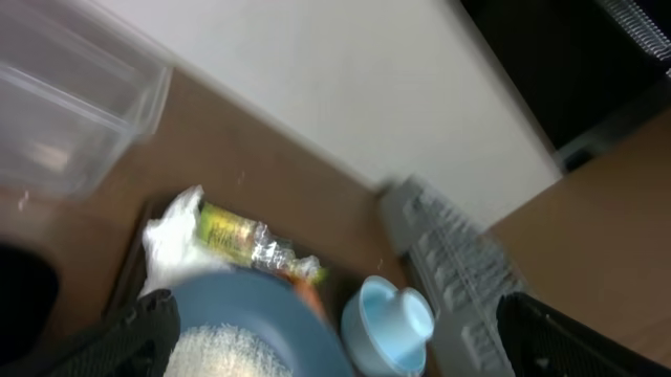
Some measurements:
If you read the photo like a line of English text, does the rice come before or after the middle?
before

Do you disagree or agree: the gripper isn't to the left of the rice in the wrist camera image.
agree

